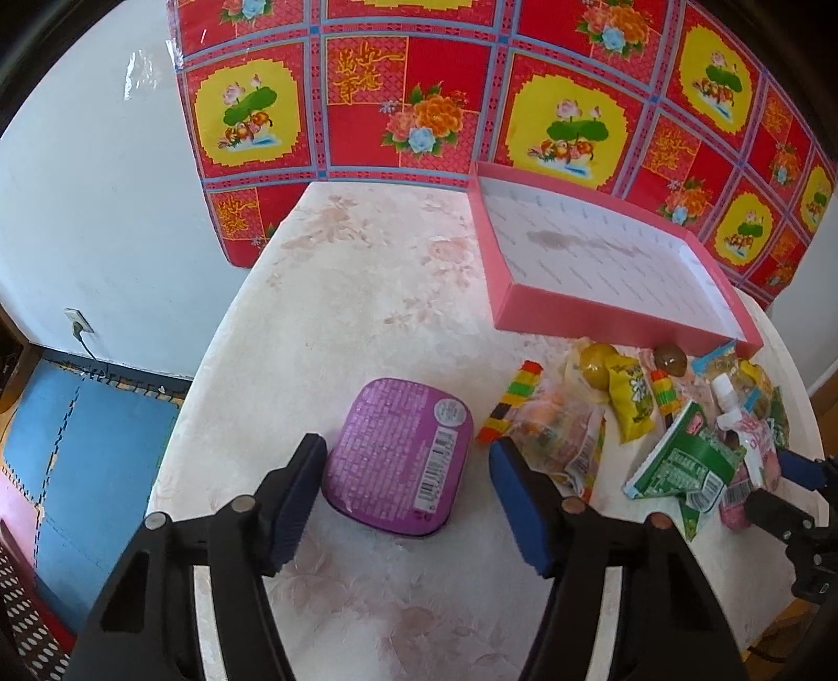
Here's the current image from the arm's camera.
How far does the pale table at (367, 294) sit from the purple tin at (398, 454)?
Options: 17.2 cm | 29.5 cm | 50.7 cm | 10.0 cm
10.0 cm
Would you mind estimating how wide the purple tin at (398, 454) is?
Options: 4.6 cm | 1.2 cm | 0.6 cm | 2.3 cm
4.6 cm
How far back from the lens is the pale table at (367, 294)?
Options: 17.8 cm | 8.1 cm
17.8 cm
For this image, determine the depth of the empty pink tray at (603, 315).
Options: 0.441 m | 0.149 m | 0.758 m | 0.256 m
0.149 m
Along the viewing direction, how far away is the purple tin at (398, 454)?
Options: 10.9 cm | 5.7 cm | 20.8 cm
10.9 cm
